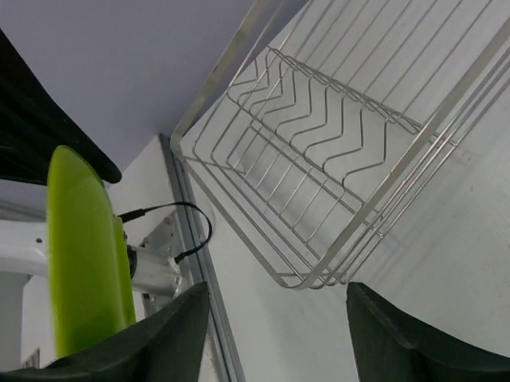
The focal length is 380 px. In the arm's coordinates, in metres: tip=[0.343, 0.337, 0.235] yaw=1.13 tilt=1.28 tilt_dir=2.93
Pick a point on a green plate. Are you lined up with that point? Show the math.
Green plate: at (82, 248)
Where the gripper would land if it went straight down: (445, 334)
Error right in the picture: about -0.013 m
Error up in the picture: about 0.002 m
Picture right, in the arm's axes = (cos(yaw), sin(yaw)) = (cos(1.13), sin(1.13)) = (0.427, 0.904)
Picture up, in the arm's axes = (-sin(yaw), cos(yaw)) = (-0.904, 0.427)
Move = error right * picture right + error up * picture up = -0.013 * (0.427, 0.904) + 0.002 * (-0.904, 0.427) = (-0.007, -0.011) m
Goal = tip + move = (0.343, 0.337) + (-0.007, -0.011) = (0.336, 0.326) m
Length of the move = sqrt((-0.007)^2 + (-0.011)^2) = 0.013 m
Lined up (within 0.02 m)? 0.013 < 0.02, so yes
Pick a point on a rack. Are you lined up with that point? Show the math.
Rack: at (354, 134)
Where the gripper would land if it went straight down: (445, 334)
Error right in the picture: about -0.066 m
Error up in the picture: about 0.234 m
Picture right, in the arm's axes = (cos(yaw), sin(yaw)) = (cos(1.13), sin(1.13)) = (0.427, 0.904)
Picture up, in the arm's axes = (-sin(yaw), cos(yaw)) = (-0.904, 0.427)
Move = error right * picture right + error up * picture up = -0.066 * (0.427, 0.904) + 0.234 * (-0.904, 0.427) = (-0.240, 0.040) m
Goal = tip + move = (0.343, 0.337) + (-0.240, 0.040) = (0.103, 0.377) m
Length of the move = sqrt((-0.240)^2 + 0.040^2) = 0.243 m
Lined up (within 0.02 m)? 0.243 >= 0.02, so no
